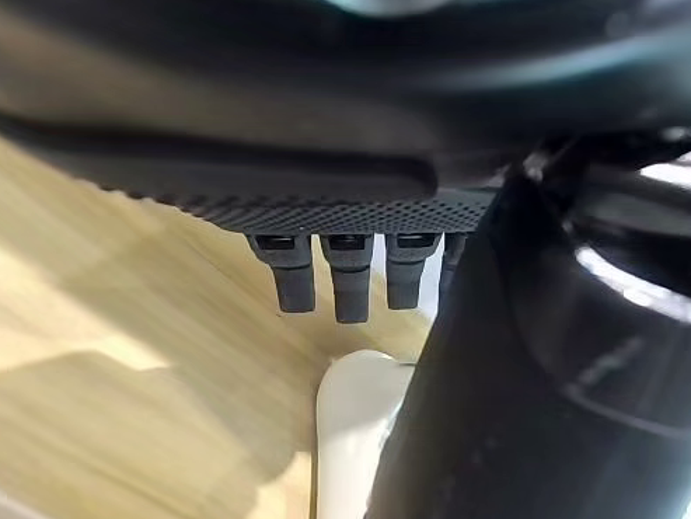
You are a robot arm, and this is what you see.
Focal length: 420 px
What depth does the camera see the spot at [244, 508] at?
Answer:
I'd say 0.178 meters.
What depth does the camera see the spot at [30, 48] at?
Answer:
I'd say 0.049 meters.
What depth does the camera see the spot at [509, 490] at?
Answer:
I'd say 0.058 meters.
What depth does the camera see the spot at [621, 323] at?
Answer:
I'd say 0.046 meters.
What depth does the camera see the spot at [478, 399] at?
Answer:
I'd say 0.060 meters.
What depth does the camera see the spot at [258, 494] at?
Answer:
I'd say 0.187 meters.
